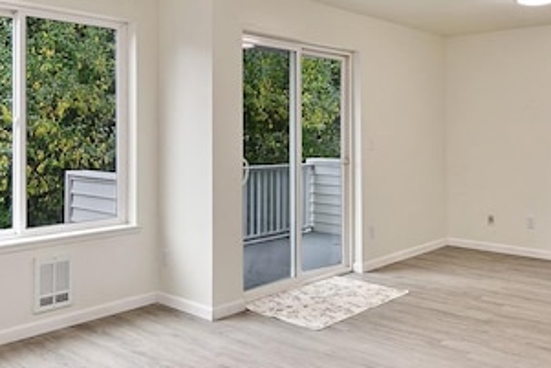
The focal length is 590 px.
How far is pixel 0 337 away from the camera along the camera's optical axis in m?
3.73

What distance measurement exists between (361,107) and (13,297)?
134 inches

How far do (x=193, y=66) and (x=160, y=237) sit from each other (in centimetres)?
134

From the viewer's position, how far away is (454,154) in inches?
272

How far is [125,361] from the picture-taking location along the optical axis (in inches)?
136

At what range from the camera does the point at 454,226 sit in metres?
6.95

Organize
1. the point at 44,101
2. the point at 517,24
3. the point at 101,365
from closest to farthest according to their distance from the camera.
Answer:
1. the point at 101,365
2. the point at 44,101
3. the point at 517,24

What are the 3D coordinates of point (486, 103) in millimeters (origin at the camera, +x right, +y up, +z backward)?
(2352, 904, -6591)

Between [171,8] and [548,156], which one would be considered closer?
[171,8]

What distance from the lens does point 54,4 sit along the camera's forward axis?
391 centimetres

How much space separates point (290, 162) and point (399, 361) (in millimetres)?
2086

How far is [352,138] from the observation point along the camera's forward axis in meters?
5.62

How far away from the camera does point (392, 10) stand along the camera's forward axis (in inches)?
210

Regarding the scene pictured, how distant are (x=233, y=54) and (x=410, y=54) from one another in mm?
2661

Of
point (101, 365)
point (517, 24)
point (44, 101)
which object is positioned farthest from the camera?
point (517, 24)

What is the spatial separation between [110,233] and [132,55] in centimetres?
133

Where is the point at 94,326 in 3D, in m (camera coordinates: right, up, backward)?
(-1.24, -0.97, -4.07)

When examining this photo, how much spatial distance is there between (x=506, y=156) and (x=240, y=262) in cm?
355

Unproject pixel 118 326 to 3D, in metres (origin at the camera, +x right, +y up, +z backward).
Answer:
(-1.08, -0.97, -4.07)

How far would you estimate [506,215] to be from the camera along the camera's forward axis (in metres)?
6.50

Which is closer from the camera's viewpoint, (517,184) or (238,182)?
(238,182)

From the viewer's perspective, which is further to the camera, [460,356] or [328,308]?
[328,308]

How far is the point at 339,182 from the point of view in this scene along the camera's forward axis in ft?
18.5
